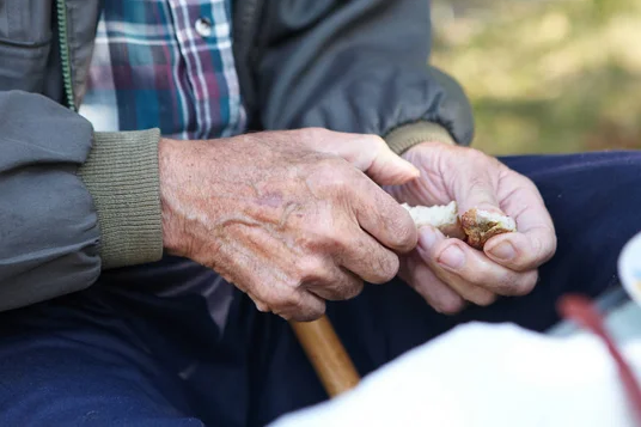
* **straight-line distance the piece of bread seen at (464,223) to the point at (398,0) (centimeters):** 19
* **estimated depth of the piece of bread seen at (464,223) (centimeters):** 64
* **measured depth of the point at (55,55) (centimeters):** 67
* **depth of the point at (398,0) (centimeters):** 78
* **measured depth of the point at (55,66) (centimeters):** 67
* **the point at (396,140) distance from lens (centimeters):** 73
